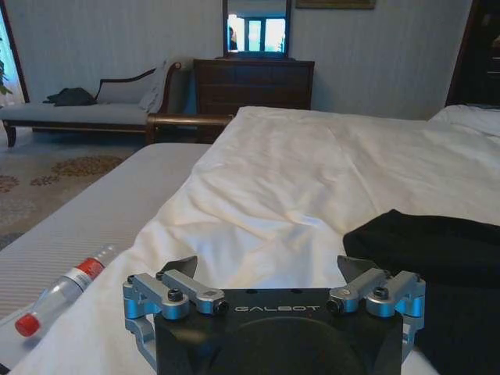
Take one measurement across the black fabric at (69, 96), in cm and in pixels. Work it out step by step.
Actual size ≈ 47.4 cm
Edges: (48, 96), (93, 96)
Apparent size = 93 − 48 = 45 px
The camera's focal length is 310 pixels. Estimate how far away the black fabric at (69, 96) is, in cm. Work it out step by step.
Depth = focal length × actual size / apparent size = 310 × 47.4 / 45 = 326.5 cm
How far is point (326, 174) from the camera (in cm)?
74.5
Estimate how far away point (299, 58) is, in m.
3.270
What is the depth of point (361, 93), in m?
3.372
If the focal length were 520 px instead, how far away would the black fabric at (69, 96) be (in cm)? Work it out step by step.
Depth = focal length × actual size / apparent size = 520 × 47.4 / 45 = 547.7 cm
